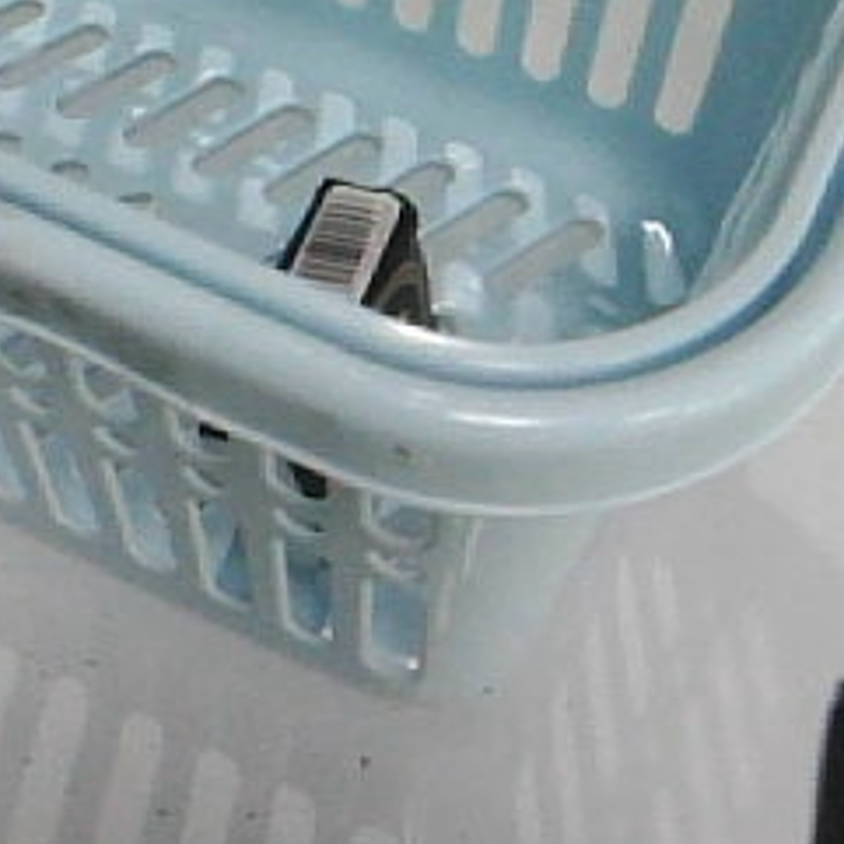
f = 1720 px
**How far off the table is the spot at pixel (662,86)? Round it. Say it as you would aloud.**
Four centimetres.

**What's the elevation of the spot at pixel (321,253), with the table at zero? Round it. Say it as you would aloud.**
Six centimetres.

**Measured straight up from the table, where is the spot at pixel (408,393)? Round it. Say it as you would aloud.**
Nineteen centimetres.

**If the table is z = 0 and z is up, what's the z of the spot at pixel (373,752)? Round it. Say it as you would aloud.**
Zero centimetres.

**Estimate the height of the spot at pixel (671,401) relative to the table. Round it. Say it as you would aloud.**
Nineteen centimetres.

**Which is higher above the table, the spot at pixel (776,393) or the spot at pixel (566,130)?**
The spot at pixel (776,393).

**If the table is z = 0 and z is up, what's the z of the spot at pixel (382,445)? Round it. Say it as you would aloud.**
Eighteen centimetres.

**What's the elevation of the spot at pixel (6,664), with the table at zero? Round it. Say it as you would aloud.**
Zero centimetres.

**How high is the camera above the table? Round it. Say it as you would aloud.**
Thirty-eight centimetres.

